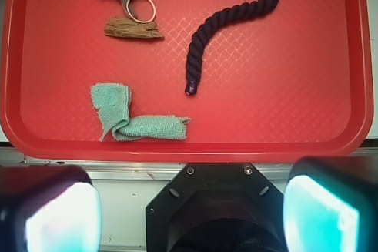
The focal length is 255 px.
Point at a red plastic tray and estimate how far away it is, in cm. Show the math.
Location: (297, 101)
Edges: (4, 32), (367, 31)
Apparent size = sqrt((367 - 4)**2 + (32 - 31)**2) = 363 px
Real size ~ 42.3 cm
Distance = focal length * real size / apparent size = 255 * 42.3 / 363 = 29.7 cm
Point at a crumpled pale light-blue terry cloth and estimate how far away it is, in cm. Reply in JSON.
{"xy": [116, 106], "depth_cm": 26.5}
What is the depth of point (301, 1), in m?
0.294
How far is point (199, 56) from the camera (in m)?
0.278
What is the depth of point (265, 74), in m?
0.288
